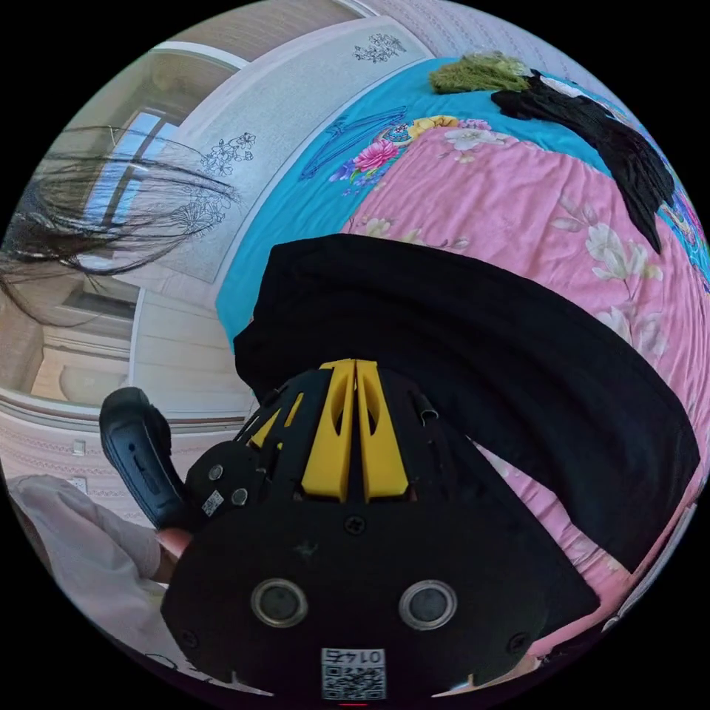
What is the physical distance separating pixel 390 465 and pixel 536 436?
8.63 inches

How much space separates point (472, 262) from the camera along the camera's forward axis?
234 mm

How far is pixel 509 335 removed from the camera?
0.195 meters

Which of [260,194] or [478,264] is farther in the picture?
[260,194]

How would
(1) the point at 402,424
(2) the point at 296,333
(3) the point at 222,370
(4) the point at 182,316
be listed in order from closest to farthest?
(1) the point at 402,424
(2) the point at 296,333
(4) the point at 182,316
(3) the point at 222,370

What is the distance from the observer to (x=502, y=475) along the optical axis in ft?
0.643

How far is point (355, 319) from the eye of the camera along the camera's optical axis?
0.307 metres

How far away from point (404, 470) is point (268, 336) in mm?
419

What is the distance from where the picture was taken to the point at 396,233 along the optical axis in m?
0.316

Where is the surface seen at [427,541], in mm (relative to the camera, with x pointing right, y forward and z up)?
(18, 40, -45)

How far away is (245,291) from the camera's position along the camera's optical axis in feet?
1.940

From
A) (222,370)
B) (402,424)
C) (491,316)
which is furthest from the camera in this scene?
(222,370)

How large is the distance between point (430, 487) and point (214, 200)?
3.021 ft

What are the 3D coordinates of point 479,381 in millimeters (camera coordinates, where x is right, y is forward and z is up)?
(139, 213, -20)

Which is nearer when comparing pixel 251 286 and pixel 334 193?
pixel 334 193

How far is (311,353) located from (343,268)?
0.506 feet

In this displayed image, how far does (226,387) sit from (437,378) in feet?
4.608

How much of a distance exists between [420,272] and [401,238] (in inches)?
3.67

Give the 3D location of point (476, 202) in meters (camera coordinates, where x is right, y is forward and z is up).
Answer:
(0.186, 0.233, 0.251)

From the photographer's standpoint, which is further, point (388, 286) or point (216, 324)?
point (216, 324)

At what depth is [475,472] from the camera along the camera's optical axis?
20.0cm

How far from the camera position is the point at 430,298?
248mm

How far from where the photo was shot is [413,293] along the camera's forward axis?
26.1 centimetres
